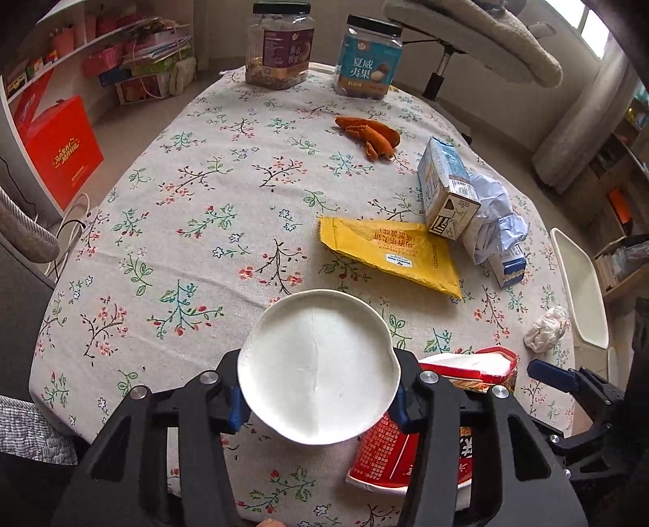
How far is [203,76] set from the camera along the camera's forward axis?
91.5 cm

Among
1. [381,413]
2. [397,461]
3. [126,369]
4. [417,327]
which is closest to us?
[381,413]

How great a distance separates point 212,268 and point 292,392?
0.13 metres

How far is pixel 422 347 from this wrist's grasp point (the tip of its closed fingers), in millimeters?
93

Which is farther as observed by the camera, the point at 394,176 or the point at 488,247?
the point at 394,176

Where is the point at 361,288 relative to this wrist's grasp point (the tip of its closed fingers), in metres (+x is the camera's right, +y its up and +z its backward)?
(0.032, 0.020, -0.058)

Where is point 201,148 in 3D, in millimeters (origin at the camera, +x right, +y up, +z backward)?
(-135, 139, -242)

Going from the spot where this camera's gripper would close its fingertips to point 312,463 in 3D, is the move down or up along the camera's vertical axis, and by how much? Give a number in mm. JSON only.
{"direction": "down", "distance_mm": 89}

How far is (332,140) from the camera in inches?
10.98

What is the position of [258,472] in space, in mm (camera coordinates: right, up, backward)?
(-38, -129, -115)

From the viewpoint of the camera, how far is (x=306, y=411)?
74 millimetres

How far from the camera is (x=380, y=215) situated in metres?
0.23

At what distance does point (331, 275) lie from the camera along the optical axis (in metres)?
0.19

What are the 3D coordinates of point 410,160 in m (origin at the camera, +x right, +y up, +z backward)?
(0.119, 0.142, -0.290)

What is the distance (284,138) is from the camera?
26.8 cm

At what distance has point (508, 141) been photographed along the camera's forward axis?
1.06 metres

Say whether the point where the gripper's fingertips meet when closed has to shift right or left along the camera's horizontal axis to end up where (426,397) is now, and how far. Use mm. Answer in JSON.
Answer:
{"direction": "right", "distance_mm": 37}

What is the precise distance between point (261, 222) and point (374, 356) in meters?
0.15

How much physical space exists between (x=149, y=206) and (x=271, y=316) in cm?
19.3

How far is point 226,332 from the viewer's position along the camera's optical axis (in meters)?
0.16

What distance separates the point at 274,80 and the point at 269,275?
349 millimetres

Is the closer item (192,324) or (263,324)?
(263,324)

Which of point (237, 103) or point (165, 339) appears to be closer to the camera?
point (165, 339)

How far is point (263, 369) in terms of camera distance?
8.1 cm

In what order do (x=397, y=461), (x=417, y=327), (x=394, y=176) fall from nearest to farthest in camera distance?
(x=397, y=461), (x=417, y=327), (x=394, y=176)

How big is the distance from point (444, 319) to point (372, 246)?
0.09 m
